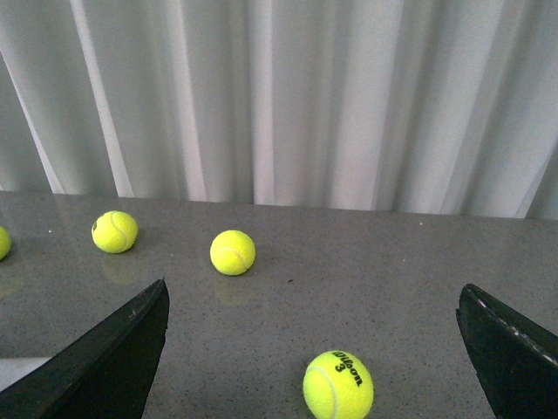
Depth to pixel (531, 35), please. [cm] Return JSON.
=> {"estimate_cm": 56.6}
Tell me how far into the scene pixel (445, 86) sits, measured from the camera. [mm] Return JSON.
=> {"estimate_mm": 608}
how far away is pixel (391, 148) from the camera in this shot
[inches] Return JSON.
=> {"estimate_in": 26.8}
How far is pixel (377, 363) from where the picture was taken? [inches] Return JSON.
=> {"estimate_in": 15.9}
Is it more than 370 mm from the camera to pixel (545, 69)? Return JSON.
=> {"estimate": true}
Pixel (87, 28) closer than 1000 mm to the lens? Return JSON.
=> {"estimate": true}
